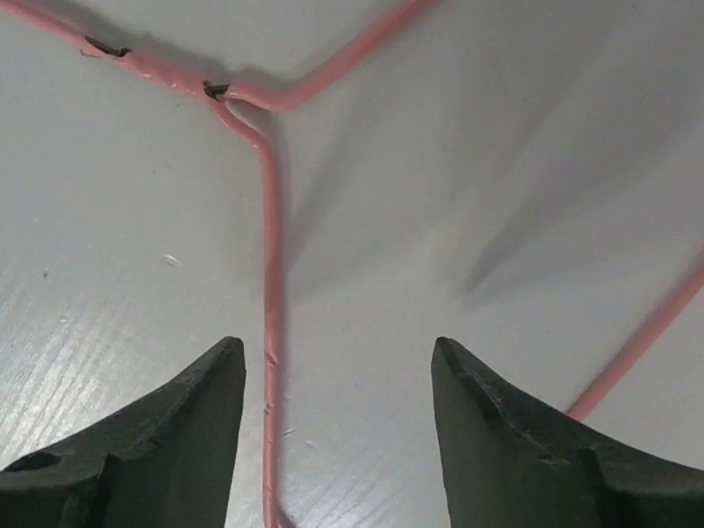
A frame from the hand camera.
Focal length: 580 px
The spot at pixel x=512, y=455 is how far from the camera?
The camera is 80 mm from the spot at pixel x=512, y=455.

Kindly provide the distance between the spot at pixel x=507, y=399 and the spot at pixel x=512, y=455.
About 21 mm apart.

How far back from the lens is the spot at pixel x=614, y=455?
Looks like 76 mm.

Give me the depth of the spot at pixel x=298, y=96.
Around 138 mm.

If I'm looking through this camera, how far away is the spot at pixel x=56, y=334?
Looks like 163 mm.

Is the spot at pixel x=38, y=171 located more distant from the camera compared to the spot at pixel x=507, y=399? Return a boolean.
True

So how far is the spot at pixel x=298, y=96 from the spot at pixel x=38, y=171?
About 69 mm.

